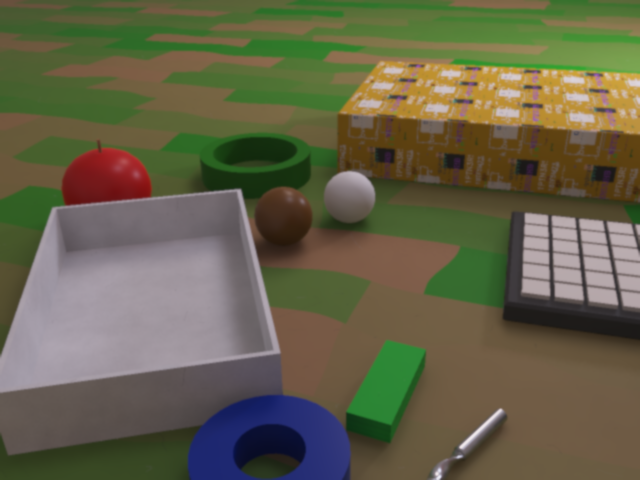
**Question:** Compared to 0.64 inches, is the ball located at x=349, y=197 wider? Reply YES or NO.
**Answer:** YES

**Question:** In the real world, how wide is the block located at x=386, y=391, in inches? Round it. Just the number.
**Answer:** 1

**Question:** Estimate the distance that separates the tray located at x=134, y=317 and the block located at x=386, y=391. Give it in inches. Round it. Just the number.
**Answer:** 7

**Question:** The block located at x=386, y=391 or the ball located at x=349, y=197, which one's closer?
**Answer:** block

